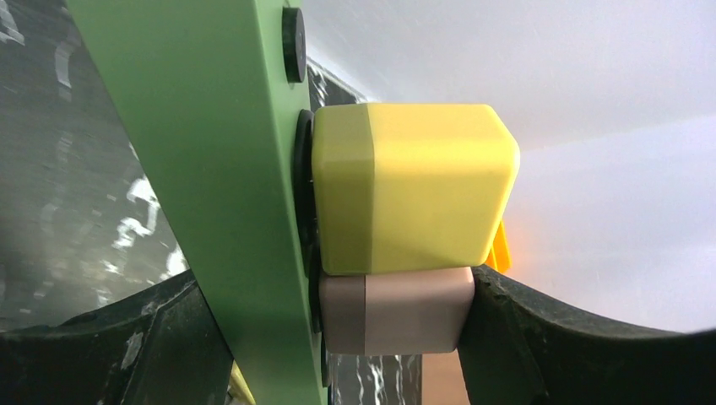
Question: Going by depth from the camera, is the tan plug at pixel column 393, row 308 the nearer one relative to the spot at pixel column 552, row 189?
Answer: Yep.

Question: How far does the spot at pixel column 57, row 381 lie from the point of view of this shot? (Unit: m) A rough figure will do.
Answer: 0.05m, roughly.

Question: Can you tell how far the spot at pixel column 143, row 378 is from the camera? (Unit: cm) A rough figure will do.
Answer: Estimated at 7cm.

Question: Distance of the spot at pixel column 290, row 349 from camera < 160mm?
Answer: Yep.

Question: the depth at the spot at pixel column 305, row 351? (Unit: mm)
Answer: I'd say 103mm.

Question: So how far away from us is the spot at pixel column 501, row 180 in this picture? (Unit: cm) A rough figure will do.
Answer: The camera is 8cm from the spot at pixel column 501, row 180.

